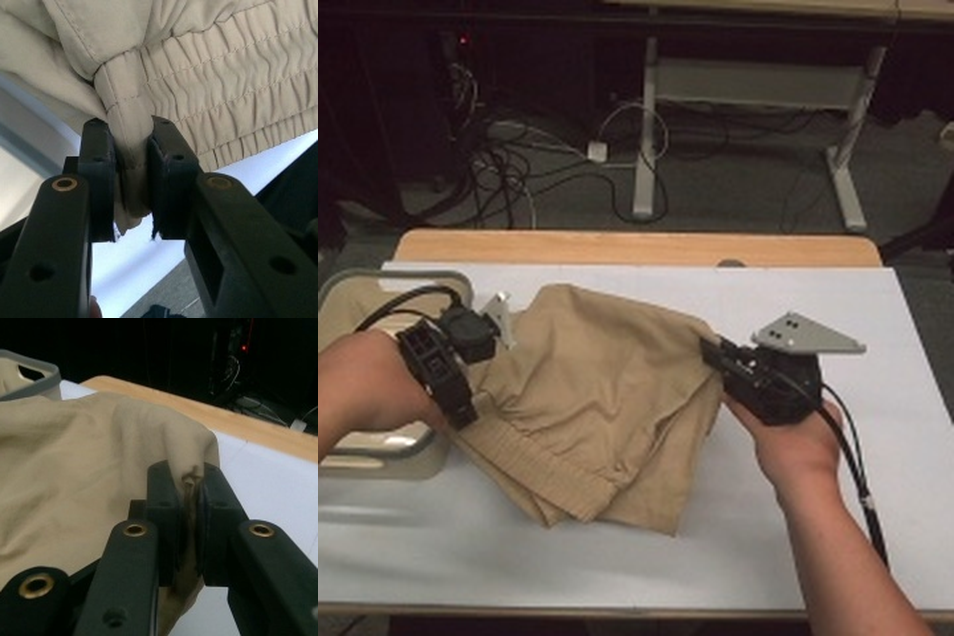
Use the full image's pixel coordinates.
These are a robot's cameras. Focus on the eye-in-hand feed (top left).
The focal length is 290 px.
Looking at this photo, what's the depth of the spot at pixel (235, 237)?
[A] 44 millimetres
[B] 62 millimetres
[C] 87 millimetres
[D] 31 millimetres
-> B
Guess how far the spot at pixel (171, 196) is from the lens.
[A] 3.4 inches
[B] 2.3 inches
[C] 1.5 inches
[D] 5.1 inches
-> A
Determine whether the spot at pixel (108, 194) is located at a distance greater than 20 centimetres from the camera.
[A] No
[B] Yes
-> A
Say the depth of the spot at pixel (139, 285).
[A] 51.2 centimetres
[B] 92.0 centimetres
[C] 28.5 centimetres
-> C
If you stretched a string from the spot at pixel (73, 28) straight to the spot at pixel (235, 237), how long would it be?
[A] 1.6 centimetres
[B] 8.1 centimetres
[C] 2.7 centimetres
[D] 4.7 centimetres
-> B
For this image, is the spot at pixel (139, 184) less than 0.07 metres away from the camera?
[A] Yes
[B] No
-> B
